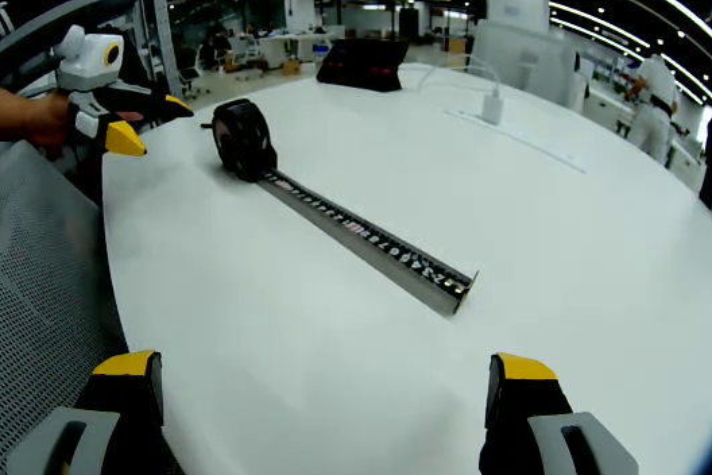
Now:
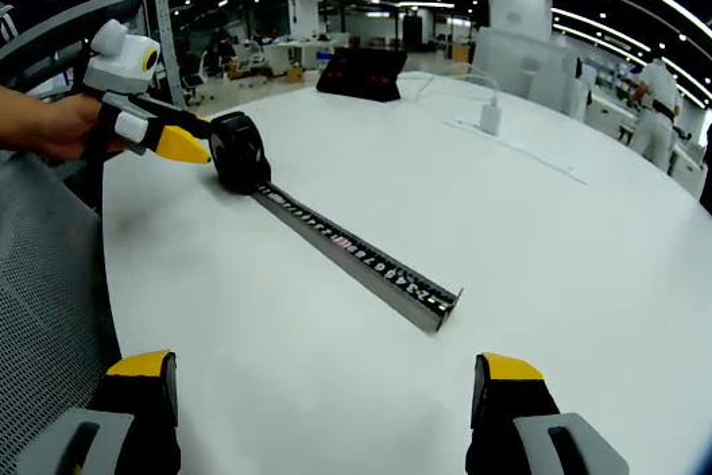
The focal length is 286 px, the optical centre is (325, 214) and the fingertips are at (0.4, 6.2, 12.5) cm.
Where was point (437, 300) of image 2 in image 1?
[454, 283]
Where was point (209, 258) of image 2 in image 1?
[214, 247]
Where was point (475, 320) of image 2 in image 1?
[489, 303]
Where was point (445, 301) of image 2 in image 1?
[461, 284]
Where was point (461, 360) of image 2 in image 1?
[476, 346]
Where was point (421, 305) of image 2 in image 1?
[438, 288]
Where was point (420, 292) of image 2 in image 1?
[435, 275]
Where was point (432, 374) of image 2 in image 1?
[446, 361]
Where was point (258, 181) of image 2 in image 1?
[264, 168]
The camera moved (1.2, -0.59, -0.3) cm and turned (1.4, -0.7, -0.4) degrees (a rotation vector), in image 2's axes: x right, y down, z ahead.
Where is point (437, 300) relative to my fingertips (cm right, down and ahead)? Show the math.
Same point in image 1: (454, 283)
Lens distortion: large, but it has little effect on this depth
Without the rotation = (454, 283) rotated by (-1.4, 0.7, 0.4) degrees = (459, 292)
Disparity in x = 459 - 437 = 22 px
Pixels from centre = 459 - 325 = 134 px
Depth = (focal length * move right - pixels from centre * move ahead) / disparity = (286 * 1.2 - 134 * (-0.3)) / 22 = (343.2 - (-40.2)) / 22 = 383.4 / 22 = 17.4 cm
Right of the camera ~ 7.5 cm
Down from the camera ~ 5.8 cm
From the fingertips = (right, down, depth) - fingertips = (7.5, 5.8, 17.4) - (0.4, 6.2, 12.5) = (7.1, -0.4, 4.9) cm
Would closing now pinch that exact spot? no
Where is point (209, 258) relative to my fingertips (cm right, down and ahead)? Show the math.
Same point in image 1: (214, 247)
Lens distortion: too large to triangulate
Depth ~ 22.9 cm
Right of the camera ~ -9.9 cm
Down from the camera ~ 3.8 cm
From the fingertips = (right, down, depth) - fingertips = (-9.9, 3.8, 22.9) - (0.4, 6.2, 12.5) = (-10.3, -2.4, 10.4) cm
Would closing now pinch that exact spot? no
